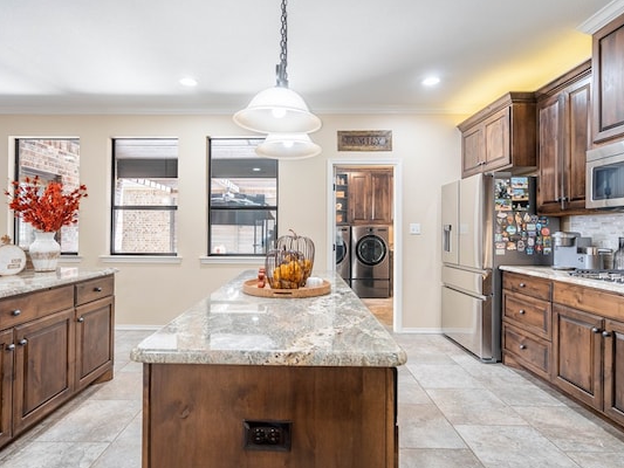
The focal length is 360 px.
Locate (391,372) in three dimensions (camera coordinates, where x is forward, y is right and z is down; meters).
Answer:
(0.93, 0.20, 0.36)

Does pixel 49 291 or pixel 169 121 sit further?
pixel 169 121

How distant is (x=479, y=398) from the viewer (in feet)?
8.25

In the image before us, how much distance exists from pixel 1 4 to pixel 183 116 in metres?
1.92

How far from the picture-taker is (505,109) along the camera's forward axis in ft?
10.8

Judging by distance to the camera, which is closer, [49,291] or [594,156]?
[49,291]

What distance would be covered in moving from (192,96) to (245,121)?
2.40 m

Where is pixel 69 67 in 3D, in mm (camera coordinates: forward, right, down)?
(3010, -2079, -1428)

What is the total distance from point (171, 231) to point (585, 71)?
13.2 feet

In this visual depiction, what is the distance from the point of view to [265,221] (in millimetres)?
4171

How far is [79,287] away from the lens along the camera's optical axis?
2.26m

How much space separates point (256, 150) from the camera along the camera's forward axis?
96.9 inches

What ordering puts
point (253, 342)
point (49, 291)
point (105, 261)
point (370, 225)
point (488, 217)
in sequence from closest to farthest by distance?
1. point (253, 342)
2. point (49, 291)
3. point (488, 217)
4. point (105, 261)
5. point (370, 225)

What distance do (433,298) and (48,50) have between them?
4265 mm

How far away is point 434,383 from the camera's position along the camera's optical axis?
9.03ft

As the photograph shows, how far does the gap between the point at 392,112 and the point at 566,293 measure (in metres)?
2.48

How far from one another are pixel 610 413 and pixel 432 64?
270 centimetres

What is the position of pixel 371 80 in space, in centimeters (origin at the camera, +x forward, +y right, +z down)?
(335, 54, -141)

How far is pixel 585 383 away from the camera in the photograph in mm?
2300

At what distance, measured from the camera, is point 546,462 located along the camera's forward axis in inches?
71.7

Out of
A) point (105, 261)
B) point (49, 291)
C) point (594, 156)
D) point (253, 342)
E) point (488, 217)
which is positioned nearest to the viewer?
point (253, 342)

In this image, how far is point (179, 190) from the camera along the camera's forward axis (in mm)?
4015

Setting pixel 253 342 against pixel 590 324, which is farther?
pixel 590 324
